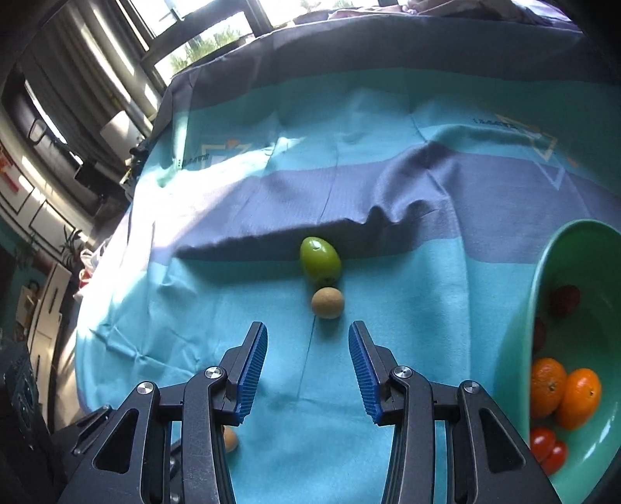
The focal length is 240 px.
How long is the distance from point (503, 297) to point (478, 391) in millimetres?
133

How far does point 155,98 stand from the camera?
852 mm

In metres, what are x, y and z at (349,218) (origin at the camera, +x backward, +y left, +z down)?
(-0.203, -0.034, -0.041)

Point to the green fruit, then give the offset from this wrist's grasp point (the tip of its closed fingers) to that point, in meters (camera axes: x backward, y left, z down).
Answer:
(320, 260), offset (-0.067, -0.008, -0.041)

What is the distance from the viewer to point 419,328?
0.154 metres

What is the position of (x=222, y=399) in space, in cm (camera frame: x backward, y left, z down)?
(-6.8, 2.9, 4.5)

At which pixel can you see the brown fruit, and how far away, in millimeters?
(327,303), 183 millimeters

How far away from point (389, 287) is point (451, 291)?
0.056 meters

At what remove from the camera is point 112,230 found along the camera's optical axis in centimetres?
148.7

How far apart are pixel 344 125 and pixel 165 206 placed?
360 millimetres

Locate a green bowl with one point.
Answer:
[524,333]

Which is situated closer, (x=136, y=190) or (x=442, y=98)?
(x=442, y=98)

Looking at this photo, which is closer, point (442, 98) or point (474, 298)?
point (474, 298)

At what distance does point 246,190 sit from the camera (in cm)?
31.8

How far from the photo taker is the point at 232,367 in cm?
8.2

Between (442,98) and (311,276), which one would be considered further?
(442,98)

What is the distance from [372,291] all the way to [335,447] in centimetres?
12.7

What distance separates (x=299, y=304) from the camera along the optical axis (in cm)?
21.0

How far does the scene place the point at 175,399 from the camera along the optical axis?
0.207ft

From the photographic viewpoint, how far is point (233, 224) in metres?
0.260
